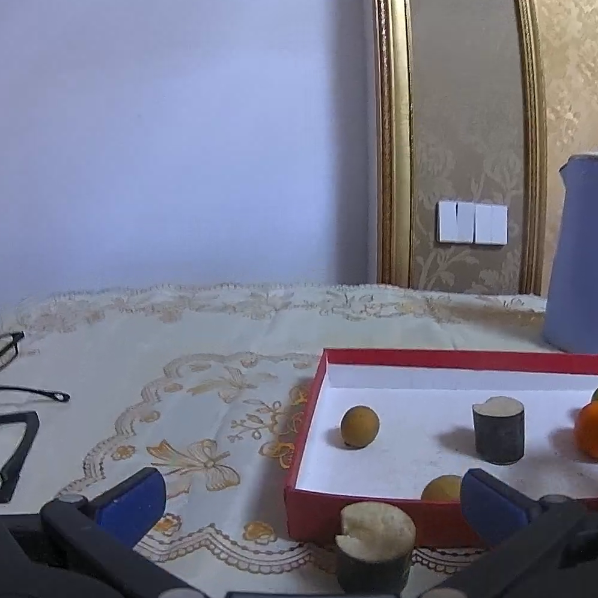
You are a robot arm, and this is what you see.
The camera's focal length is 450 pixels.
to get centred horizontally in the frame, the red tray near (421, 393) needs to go left.
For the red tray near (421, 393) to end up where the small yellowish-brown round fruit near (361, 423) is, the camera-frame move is 2 inches left, 1 inch down and 3 inches back.
